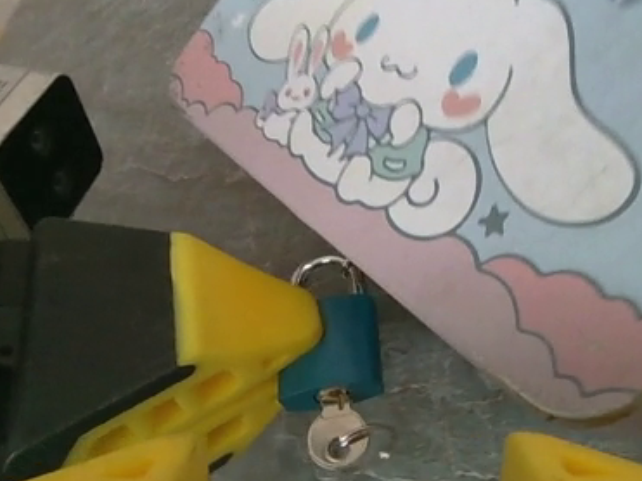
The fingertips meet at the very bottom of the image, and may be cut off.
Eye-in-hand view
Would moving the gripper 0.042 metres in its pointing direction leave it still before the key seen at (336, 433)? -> yes
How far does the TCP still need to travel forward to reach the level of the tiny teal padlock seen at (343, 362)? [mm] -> 61
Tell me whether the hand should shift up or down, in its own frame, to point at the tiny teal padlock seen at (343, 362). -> down
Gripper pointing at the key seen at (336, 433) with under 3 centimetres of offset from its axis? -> no
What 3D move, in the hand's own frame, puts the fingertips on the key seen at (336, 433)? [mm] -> 5 left, 50 down, 58 forward
